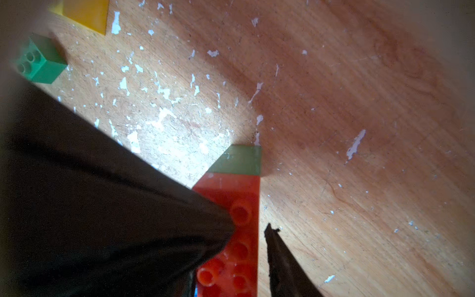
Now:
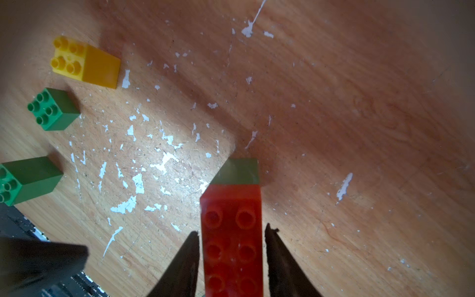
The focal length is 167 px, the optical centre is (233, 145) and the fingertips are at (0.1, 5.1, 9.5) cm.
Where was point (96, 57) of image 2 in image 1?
out of view
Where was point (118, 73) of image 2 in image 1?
[106, 15]
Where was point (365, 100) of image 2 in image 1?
[387, 44]
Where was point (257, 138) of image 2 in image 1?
[263, 91]
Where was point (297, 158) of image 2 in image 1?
[305, 113]
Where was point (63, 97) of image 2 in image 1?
[47, 44]
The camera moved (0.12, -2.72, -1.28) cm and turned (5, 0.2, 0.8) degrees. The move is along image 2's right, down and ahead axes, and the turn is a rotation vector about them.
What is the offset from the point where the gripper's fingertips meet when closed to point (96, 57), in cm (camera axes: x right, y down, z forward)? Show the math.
Match in image 1: out of view, so can't triangulate
Depth ≈ 15.7 cm
Right of the camera ≈ -12.9 cm
Down from the camera ≈ -7.7 cm
From the fingertips = (right, down, depth) - fingertips = (-12.9, -7.7, 15.7) - (0.1, 5.1, 9.5) = (-13.0, -12.8, 6.2) cm
Is that point where the fingertips would close? no
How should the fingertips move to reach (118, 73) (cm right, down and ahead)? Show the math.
Match in image 1: (106, 15)
Lens distortion: small, but non-square pixels can throw off triangulation
Depth ≈ 18.5 cm
Right of the camera ≈ -12.7 cm
Down from the camera ≈ -7.5 cm
From the fingertips = (right, down, depth) - fingertips = (-12.7, -7.5, 18.5) - (0.1, 5.1, 9.5) = (-12.8, -12.6, 9.0) cm
Is that point where the fingertips would close? no
